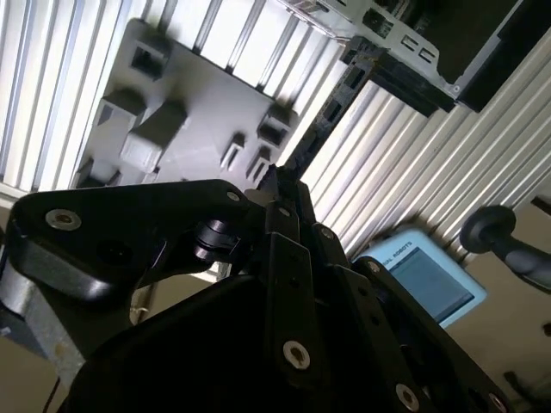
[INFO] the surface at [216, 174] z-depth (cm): 43
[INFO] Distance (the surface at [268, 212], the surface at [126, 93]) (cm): 33
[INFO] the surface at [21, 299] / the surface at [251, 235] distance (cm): 6
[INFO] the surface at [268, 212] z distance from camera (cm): 12
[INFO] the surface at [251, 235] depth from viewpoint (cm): 11
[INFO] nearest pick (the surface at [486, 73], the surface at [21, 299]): surface at [21, 299]
